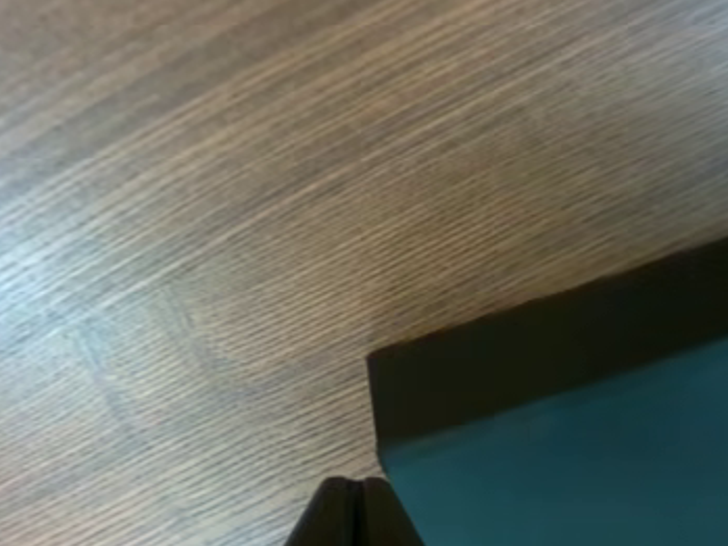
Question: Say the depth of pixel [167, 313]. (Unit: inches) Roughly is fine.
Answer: 9in or so.

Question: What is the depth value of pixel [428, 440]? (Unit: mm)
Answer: 158mm.

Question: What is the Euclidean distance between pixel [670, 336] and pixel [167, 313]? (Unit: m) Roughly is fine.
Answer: Somewhere around 0.16m.

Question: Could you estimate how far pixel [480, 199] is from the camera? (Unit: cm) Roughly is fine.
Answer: Pixel [480, 199] sits about 23cm away.

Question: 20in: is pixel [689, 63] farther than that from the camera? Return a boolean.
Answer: false

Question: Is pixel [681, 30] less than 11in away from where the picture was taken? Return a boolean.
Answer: true

